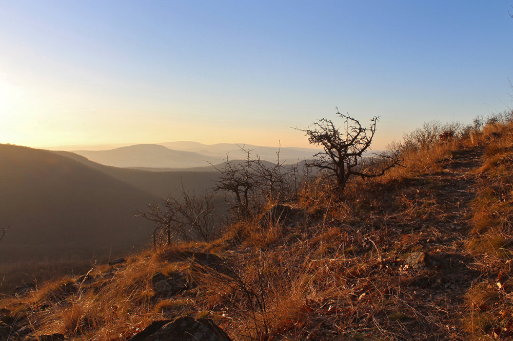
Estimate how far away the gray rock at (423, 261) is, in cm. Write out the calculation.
Edge pixels: (404, 263), (439, 263)
Actual size ≈ 35.7 cm
Size in the image = 439 - 404 = 35 px
Focal length ≈ 280 px
Distance from the camera = focal length · actual size / size in the image = 280 · 35.7 / 35 = 285.6 cm
